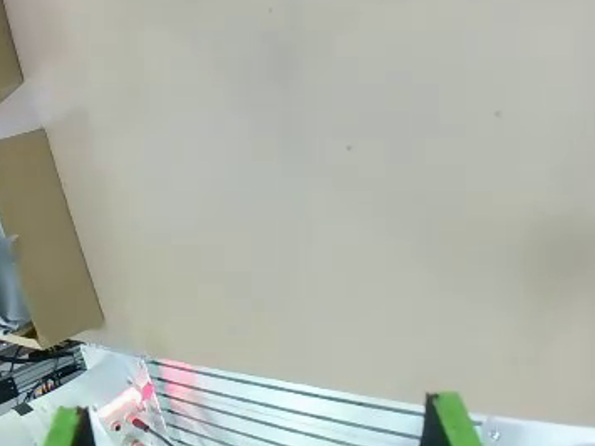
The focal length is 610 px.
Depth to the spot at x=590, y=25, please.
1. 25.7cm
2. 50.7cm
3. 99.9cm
1
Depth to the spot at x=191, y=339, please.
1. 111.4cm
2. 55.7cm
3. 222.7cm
2
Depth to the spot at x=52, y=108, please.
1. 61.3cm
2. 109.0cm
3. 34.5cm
1
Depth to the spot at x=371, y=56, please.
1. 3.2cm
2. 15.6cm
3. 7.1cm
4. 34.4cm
4
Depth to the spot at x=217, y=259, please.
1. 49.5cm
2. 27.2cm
1
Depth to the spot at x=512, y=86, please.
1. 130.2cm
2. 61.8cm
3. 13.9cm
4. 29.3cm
4
